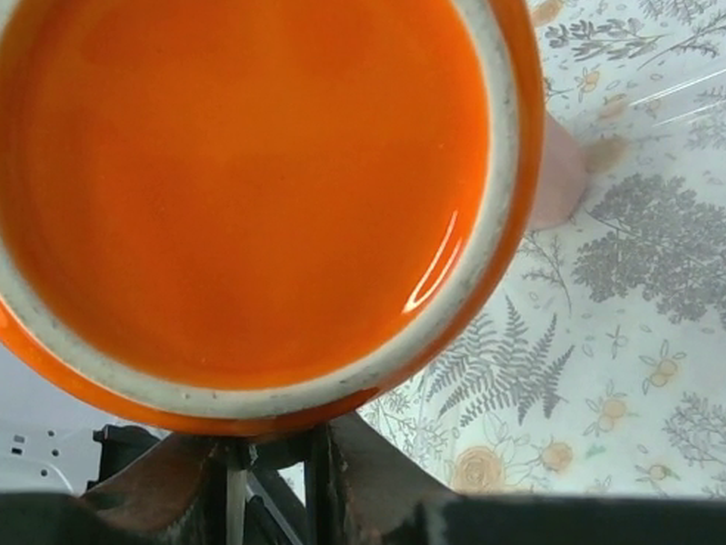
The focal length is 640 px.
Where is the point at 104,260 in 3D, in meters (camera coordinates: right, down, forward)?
(-0.033, -0.002, 0.078)

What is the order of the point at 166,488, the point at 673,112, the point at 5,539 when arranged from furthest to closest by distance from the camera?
the point at 673,112 > the point at 166,488 > the point at 5,539

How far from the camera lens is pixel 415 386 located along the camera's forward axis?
50.0cm

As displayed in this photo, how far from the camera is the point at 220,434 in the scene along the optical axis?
94mm

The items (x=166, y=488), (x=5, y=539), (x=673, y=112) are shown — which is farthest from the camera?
(x=673, y=112)

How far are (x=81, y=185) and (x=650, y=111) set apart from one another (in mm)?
459

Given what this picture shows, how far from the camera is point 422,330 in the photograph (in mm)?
93

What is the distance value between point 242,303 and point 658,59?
0.473 metres

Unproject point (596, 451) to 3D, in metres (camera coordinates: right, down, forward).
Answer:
(0.134, 0.104, 0.385)

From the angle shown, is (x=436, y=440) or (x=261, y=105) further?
(x=436, y=440)

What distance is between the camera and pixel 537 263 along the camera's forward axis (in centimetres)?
47.1

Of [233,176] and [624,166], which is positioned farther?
[624,166]

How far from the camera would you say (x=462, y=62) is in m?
0.081

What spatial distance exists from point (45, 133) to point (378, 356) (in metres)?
0.053

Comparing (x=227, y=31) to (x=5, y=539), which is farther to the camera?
(x=227, y=31)

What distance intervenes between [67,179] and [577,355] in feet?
1.275

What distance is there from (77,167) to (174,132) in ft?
0.042

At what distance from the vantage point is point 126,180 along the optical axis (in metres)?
0.076

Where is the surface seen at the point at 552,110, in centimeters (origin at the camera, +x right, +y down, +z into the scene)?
(14.5, -12.6, 52.5)

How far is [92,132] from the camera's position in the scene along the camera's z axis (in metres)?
0.074

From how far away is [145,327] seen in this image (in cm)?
8.4

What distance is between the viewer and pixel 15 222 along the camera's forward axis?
7.3 cm

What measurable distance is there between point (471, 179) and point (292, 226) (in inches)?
0.94
